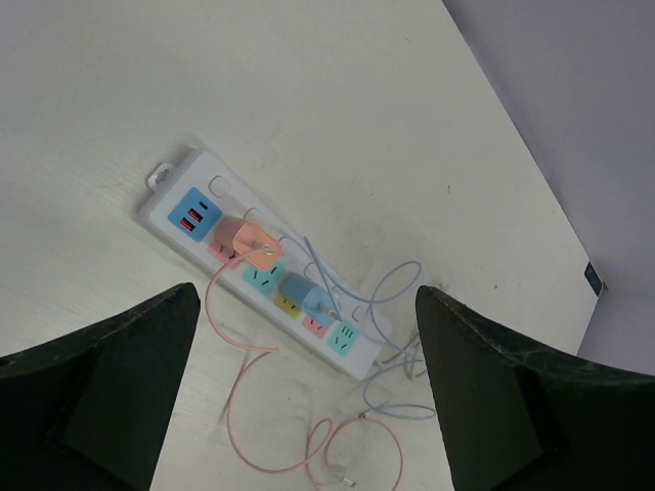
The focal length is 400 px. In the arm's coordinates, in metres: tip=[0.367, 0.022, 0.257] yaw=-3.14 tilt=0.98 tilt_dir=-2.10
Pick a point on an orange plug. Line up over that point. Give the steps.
Orange plug: pixel (254, 250)
Where the gripper would land: (146, 247)
Gap right in the picture ≈ 0.062 m
Gap up in the picture ≈ 0.001 m
Picture right, in the arm's axes = (cos(yaw), sin(yaw)) = (cos(-3.14), sin(-3.14)) = (-1.000, -0.002)
Picture up, in the arm's axes = (-sin(yaw), cos(yaw)) = (0.002, -1.000)
Move = gap right × picture right + gap up × picture up = 0.062 × (-1.000, -0.002) + 0.001 × (0.002, -1.000) = (-0.062, -0.001) m
New position = tip + move = (0.367, 0.022) + (-0.062, -0.001) = (0.305, 0.021) m
Distance to move = √((-0.062)² + (-0.001)²) = 0.062 m
Lined up before moving (within 0.02 m)? 0.062 ≥ 0.02, so no
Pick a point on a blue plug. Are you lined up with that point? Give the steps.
Blue plug: pixel (299, 295)
Where the gripper would land: (146, 247)
Gap right in the picture ≈ 0.111 m
Gap up in the picture ≈ -0.042 m
Picture right, in the arm's axes = (cos(yaw), sin(yaw)) = (cos(-3.14), sin(-3.14)) = (-1.000, -0.002)
Picture up, in the arm's axes = (-sin(yaw), cos(yaw)) = (0.002, -1.000)
Move = gap right × picture right + gap up × picture up = 0.111 × (-1.000, -0.002) + (-0.042) × (0.002, -1.000) = (-0.111, 0.042) m
New position = tip + move = (0.367, 0.022) + (-0.111, 0.042) = (0.256, 0.064) m
Distance to move = √((-0.111)² + 0.042²) = 0.119 m
Lined up (within 0.02 m)? 0.119 ≥ 0.02, so no
